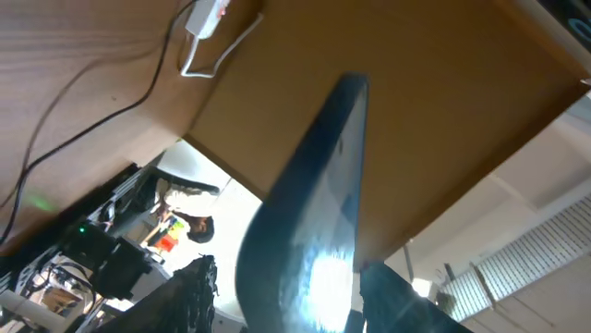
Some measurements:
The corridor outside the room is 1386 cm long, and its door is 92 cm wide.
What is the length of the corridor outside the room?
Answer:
1386 cm
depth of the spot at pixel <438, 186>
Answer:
The camera is 35.6 inches from the spot at pixel <438, 186>.
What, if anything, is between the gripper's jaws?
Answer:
A dark, glossy, elongated object with a bright reflection on it seems to be between the jaws.
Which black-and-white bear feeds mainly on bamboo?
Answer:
The giant panda
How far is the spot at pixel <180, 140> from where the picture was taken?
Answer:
It's about 37.2 inches away.
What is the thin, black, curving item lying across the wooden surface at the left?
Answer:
A cable
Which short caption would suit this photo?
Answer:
A tilted wrist-camera view of a robot gripper at work in a cluttered indoor room.
